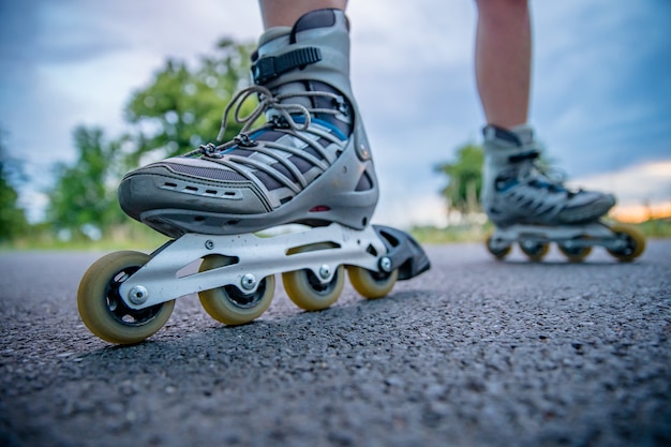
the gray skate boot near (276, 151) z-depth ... 61.8cm
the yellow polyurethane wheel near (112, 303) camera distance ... 51.0cm
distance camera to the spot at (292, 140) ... 63.6cm
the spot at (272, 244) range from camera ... 61.1cm
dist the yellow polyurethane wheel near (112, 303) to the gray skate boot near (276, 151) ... 22.1cm
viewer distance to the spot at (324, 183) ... 65.2cm
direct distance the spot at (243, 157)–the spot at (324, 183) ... 9.8cm
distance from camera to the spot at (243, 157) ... 60.1cm
